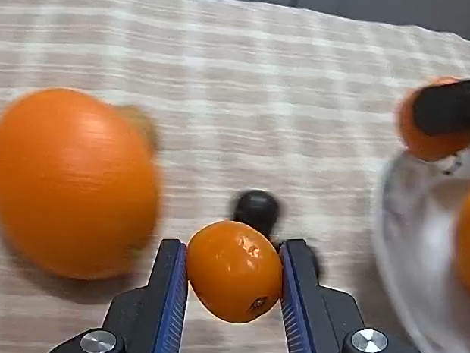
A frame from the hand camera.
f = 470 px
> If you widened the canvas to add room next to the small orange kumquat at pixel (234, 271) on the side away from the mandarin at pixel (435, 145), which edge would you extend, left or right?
left
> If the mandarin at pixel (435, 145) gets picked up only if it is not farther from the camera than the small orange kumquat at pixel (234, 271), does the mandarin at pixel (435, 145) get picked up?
no
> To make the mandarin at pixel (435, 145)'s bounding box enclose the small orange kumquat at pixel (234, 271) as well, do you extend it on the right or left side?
left
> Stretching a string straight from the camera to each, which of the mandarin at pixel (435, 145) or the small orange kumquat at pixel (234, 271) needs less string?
the small orange kumquat
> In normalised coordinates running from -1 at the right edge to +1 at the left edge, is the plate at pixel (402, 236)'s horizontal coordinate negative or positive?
negative
